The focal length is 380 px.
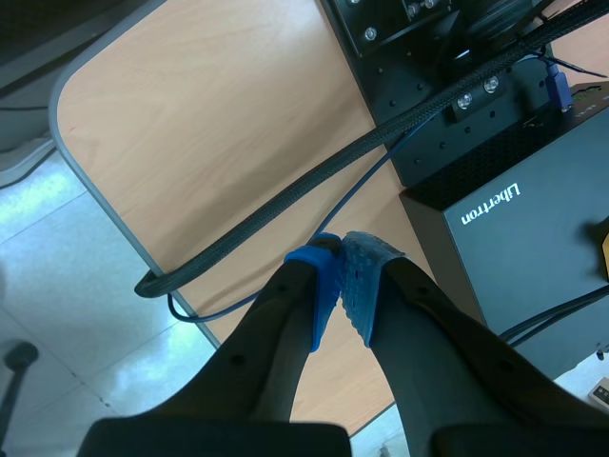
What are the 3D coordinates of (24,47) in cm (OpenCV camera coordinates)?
(-32.1, -21.4, 42.0)

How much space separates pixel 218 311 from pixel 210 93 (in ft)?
0.672

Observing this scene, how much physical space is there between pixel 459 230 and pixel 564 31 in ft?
0.502

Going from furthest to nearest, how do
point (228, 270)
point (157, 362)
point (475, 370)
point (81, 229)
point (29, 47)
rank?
point (157, 362) > point (81, 229) > point (29, 47) > point (228, 270) > point (475, 370)

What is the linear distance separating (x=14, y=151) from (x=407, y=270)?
113.1 cm

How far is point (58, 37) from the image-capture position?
433mm

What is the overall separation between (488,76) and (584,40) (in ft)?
0.641

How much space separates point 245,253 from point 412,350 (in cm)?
28.6

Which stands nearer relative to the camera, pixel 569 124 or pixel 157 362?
pixel 569 124

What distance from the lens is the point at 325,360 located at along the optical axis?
42.3 centimetres

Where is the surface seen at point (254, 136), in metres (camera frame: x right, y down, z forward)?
(-0.047, -0.087, 0.330)

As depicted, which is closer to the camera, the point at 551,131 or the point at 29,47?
the point at 551,131

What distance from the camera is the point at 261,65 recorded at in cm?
31.4

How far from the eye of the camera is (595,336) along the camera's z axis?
396 mm

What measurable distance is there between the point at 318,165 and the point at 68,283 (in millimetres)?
1009

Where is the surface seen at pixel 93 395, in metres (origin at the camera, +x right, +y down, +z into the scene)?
(-0.669, 0.501, 1.158)

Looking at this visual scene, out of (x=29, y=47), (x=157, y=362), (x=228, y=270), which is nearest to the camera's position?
(x=228, y=270)

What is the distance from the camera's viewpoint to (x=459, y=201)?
1.013 feet

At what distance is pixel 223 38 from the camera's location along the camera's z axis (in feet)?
0.988

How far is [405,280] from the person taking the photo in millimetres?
95

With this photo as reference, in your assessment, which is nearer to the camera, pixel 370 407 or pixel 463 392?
pixel 463 392

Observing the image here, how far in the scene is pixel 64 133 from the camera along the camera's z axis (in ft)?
0.967

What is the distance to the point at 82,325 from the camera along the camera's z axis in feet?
3.560
